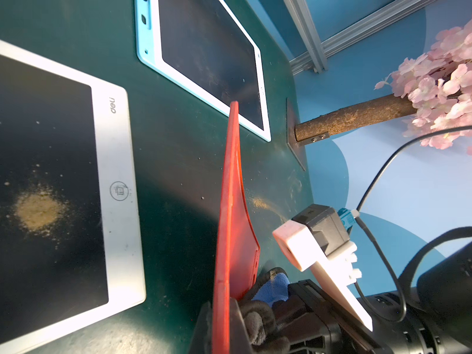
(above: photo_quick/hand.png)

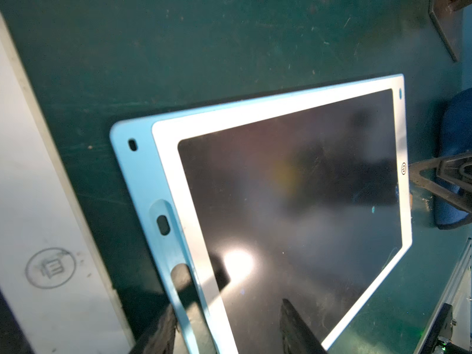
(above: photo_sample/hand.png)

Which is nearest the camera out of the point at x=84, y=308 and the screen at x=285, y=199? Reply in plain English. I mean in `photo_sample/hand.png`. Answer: It looks like the point at x=84, y=308 is nearer.
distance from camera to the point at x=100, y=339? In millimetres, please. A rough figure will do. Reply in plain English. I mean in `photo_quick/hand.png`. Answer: 108 millimeters from the camera.
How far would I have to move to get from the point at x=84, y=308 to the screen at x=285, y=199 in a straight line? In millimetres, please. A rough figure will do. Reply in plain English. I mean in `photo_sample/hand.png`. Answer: That's roughly 111 millimeters.
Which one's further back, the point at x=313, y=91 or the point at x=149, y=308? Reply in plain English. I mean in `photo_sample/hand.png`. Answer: The point at x=313, y=91, by depth.
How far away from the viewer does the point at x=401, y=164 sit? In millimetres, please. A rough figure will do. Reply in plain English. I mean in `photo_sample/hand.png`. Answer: It's about 232 millimeters away.
